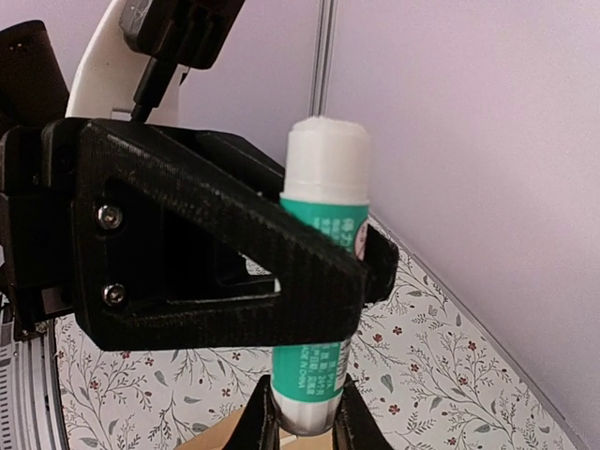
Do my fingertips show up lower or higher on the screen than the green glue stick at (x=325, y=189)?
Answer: Lower.
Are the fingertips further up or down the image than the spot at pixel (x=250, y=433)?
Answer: Up.
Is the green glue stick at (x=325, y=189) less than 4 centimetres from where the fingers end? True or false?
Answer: False.
